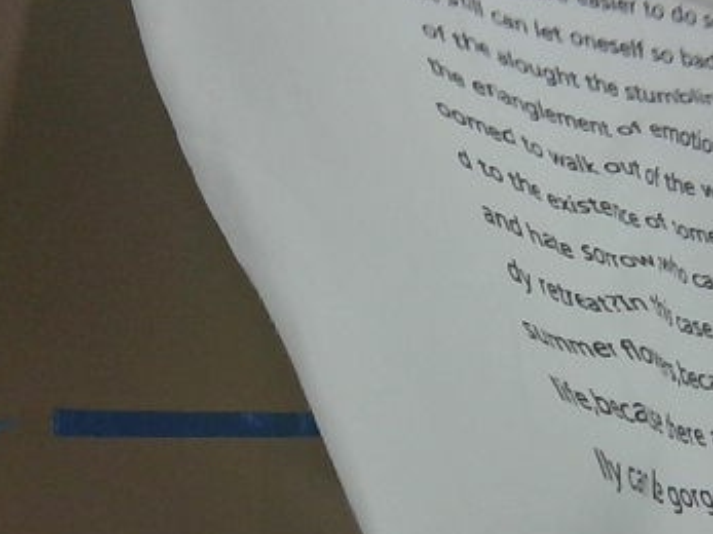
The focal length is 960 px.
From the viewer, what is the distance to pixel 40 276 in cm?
37.3

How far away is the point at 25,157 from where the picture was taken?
1.232 feet

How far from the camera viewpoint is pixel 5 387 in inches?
14.45

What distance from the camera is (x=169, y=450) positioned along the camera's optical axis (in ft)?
1.241

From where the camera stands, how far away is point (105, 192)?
0.380m

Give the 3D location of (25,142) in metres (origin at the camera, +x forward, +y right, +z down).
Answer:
(0.376, -0.127, -0.047)

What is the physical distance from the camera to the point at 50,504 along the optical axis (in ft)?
1.207

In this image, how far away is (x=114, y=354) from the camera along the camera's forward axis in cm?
37.6

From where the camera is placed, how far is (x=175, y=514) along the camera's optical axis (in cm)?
37.7

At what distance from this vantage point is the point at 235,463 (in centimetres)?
38.3
